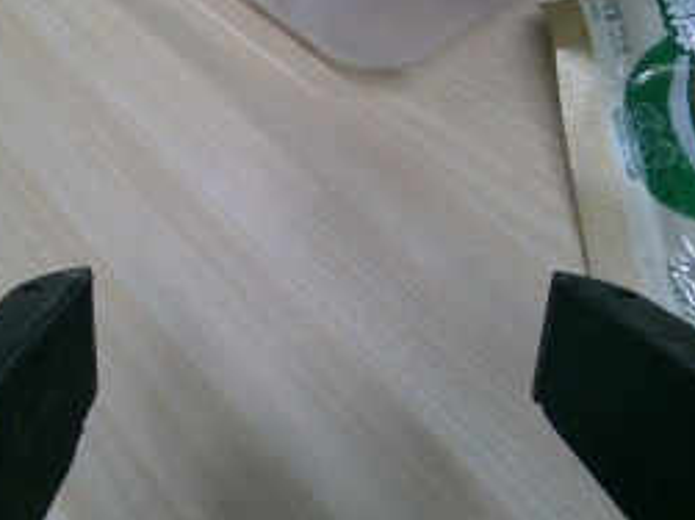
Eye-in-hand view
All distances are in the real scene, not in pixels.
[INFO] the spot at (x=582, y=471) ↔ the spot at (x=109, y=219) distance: 0.123m
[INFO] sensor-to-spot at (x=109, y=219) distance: 0.150m
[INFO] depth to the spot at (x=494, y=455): 0.131m
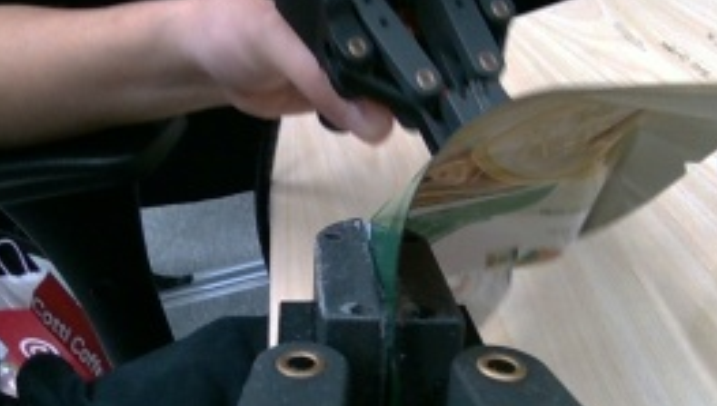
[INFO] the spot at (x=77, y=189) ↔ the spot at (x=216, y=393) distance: 0.161m
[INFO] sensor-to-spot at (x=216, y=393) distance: 0.324m
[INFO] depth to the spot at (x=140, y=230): 0.435m
